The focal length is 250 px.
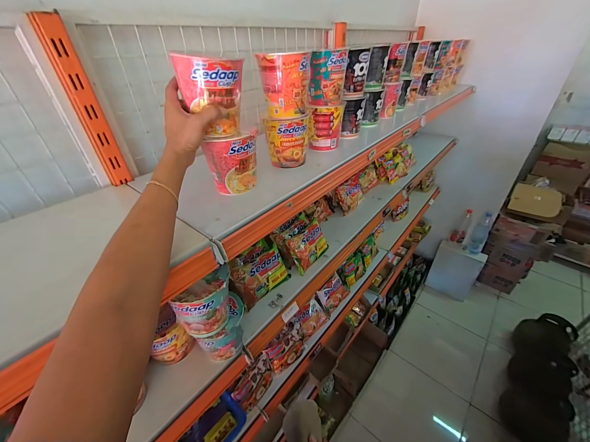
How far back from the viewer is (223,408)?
74.0 cm

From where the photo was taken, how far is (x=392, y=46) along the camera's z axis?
2.525ft

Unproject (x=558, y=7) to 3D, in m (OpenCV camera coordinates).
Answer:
(1.425, -1.156, 1.348)

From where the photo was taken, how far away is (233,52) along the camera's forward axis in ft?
2.275

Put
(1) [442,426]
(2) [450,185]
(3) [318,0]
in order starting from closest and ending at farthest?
(3) [318,0], (1) [442,426], (2) [450,185]

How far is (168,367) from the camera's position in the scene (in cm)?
53.4

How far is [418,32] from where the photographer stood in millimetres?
1547

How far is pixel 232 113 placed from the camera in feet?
1.310

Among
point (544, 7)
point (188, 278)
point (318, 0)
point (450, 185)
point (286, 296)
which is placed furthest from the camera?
point (450, 185)

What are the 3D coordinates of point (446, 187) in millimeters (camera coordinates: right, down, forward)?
(1269, -283, 2097)

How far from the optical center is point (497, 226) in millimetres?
1936

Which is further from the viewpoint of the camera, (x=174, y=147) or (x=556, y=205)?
(x=556, y=205)

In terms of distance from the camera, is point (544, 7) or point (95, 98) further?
point (544, 7)

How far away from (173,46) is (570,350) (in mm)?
2674

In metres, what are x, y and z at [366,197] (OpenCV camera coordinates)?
(0.296, -0.099, 1.038)

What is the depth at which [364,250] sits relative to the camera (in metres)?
1.202

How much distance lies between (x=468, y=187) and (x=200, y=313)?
2.212m

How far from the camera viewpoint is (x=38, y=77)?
44.1 centimetres

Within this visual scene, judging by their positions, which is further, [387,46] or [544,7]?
[544,7]

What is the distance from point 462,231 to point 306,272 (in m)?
1.873

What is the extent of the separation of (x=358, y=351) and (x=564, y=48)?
2.125 m

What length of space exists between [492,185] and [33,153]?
7.775 feet

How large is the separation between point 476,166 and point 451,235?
581 millimetres
